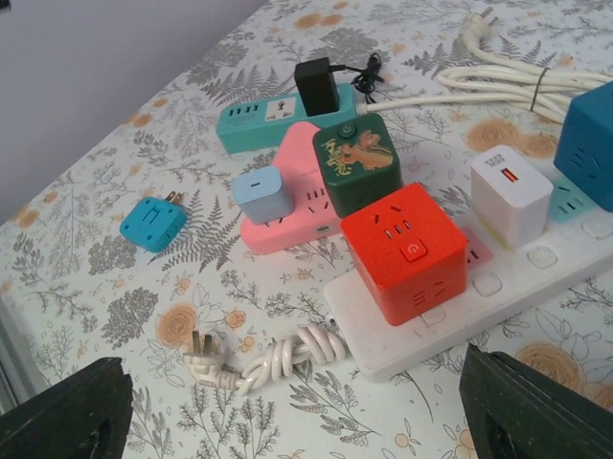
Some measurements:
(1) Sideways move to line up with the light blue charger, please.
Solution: Left 3.5 centimeters.
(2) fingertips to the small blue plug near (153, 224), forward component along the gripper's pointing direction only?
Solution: 32.4 centimeters.
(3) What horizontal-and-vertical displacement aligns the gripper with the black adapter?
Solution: Right 0.9 centimeters and up 3.1 centimeters.
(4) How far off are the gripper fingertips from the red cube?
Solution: 16.0 centimeters.
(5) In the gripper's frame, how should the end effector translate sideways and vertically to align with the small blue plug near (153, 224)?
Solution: Left 16.2 centimeters and down 10.8 centimeters.
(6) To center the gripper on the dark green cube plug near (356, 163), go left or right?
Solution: Right.
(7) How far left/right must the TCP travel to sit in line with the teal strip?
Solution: Left 5.6 centimeters.
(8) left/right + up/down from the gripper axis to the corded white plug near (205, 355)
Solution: Left 7.7 centimeters and down 15.2 centimeters.
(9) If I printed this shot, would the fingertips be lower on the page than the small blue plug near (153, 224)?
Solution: Yes.
